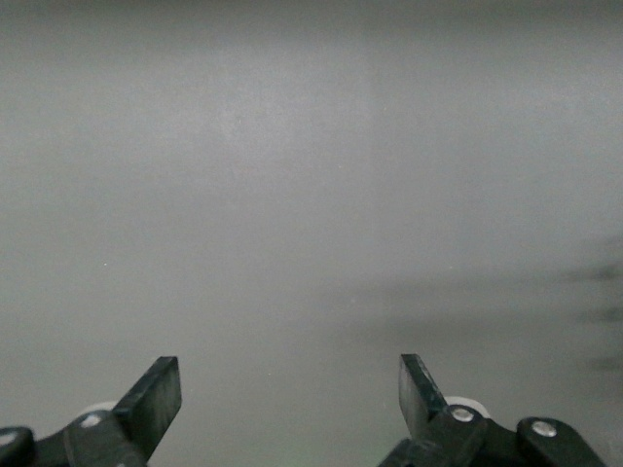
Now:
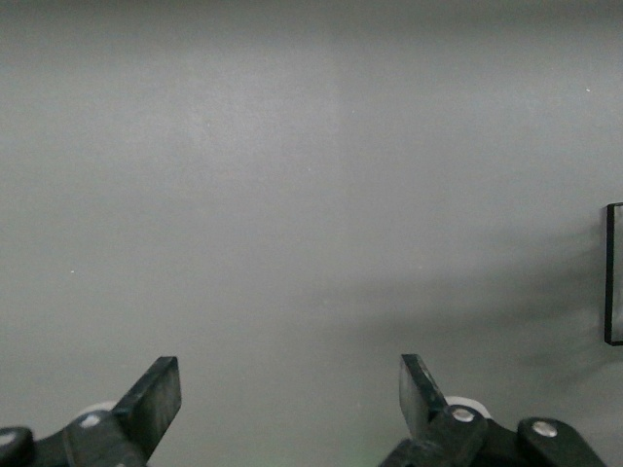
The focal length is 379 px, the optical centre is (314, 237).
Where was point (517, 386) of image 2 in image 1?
[548, 390]
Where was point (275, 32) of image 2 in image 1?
[308, 28]
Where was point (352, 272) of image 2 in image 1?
[381, 271]
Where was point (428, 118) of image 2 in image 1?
[462, 115]
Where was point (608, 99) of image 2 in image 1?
out of view
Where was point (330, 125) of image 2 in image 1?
[361, 121]
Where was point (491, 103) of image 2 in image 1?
[528, 100]
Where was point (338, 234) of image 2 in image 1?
[367, 232]
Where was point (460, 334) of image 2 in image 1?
[490, 335]
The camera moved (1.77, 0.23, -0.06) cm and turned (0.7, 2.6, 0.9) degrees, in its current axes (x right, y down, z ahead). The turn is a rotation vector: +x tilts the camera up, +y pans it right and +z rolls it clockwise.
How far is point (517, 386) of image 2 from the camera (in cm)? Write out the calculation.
Same point in image 1: (548, 390)
Lens distortion: small
With the camera's turn undone = (548, 390) rotated by (-0.7, -2.6, -0.9) degrees = (528, 388)
Parallax in x = 528 - 517 = 11 px
Pixels from centre = 528 - 314 = 214 px
Depth = (focal length * move right - pixels from centre * move ahead) / parallax = (379 * 1.77 - 214 * (-0.06)) / 11 = (670.83 - (-12.84)) / 11 = 683.67 / 11 = 62.2 cm
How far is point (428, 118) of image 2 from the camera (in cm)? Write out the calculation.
Same point in image 1: (462, 115)
Lens distortion: small
With the camera's turn undone = (462, 115) rotated by (-0.7, -2.6, -0.9) degrees = (440, 120)
Parallax in x = 440 - 428 = 12 px
Pixels from centre = 440 - 314 = 126 px
Depth = (focal length * move right - pixels from centre * move ahead) / parallax = (379 * 1.77 - 126 * (-0.06)) / 12 = (670.83 - (-7.56)) / 12 = 678.39 / 12 = 56.5 cm
